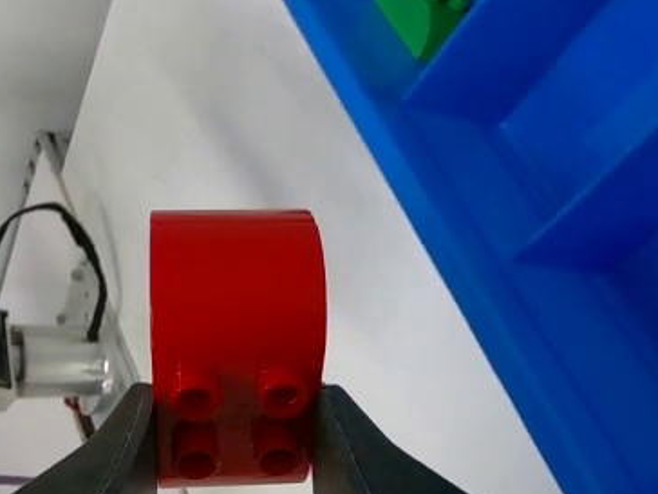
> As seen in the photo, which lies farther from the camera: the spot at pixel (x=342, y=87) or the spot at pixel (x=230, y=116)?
The spot at pixel (x=230, y=116).
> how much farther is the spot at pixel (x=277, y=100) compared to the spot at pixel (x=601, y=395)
24.0 cm.
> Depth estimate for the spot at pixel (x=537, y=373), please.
20.7 cm.
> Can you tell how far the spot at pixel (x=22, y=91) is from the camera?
80.9 cm.
